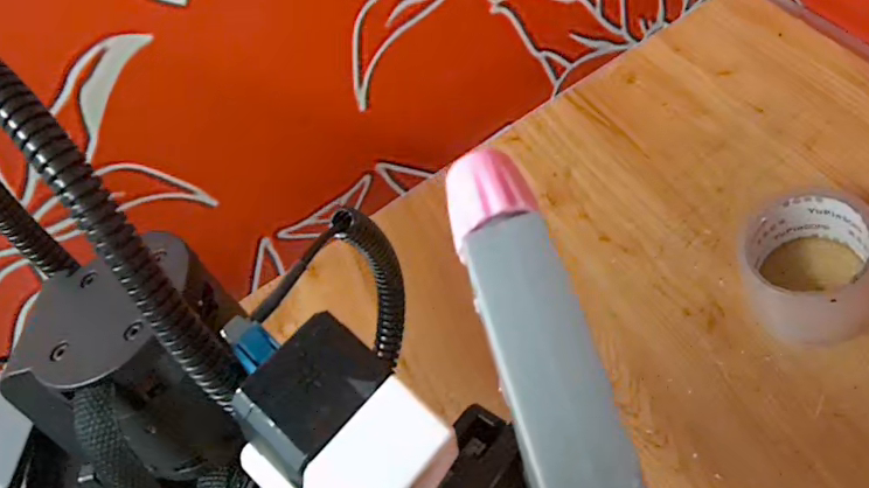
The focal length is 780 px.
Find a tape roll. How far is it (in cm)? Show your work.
Position in the image: (820, 314)
Edges: (812, 192), (812, 343)
Span in pixels = 343 − 192 = 151 px
Actual span ≈ 10.1 cm
Depth = focal length × actual span / span in pixels = 780 × 10.1 / 151 = 52.2 cm
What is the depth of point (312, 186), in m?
0.787
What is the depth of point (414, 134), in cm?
80.4
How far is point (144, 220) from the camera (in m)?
0.731
